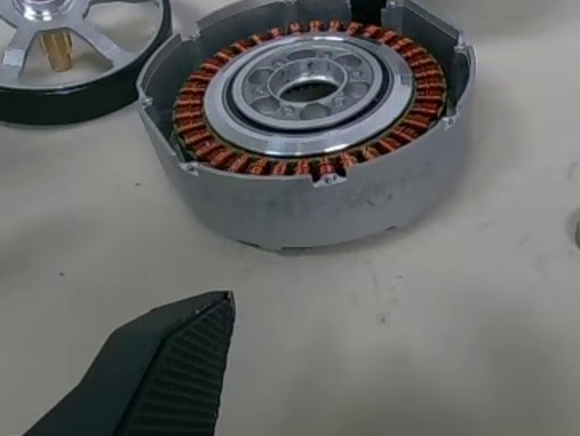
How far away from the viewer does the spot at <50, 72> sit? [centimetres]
Maybe 24.3 centimetres.
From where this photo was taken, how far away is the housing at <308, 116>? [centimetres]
The depth is 17.8 centimetres.
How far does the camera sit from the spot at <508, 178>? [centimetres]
Approximately 17.5 centimetres.
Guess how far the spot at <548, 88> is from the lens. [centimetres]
19.6 centimetres from the camera.
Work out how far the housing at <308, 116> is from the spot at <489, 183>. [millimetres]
Just about 54 millimetres.
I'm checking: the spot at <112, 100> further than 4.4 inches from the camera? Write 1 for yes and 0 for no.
1
